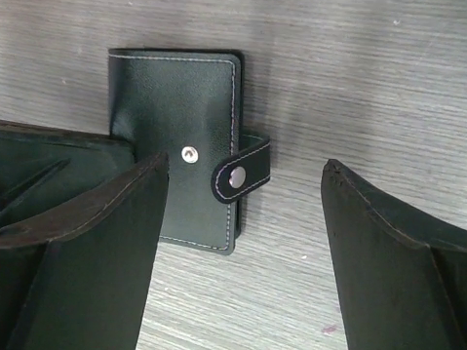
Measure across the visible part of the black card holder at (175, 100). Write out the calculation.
True size: about 10.2 cm
Opposite edges: (189, 52), (189, 246)
Size in pixels = 246 - 52 = 194 px
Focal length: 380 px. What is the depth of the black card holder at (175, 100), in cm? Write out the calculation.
Depth = focal length * true size / size in pixels = 380 * 10.2 / 194 = 20.0 cm
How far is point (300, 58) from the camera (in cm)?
18.6
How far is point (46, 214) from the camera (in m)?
0.09
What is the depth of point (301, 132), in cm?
19.2
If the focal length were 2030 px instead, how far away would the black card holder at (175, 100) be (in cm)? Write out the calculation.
Depth = focal length * true size / size in pixels = 2030 * 10.2 / 194 = 106.7 cm
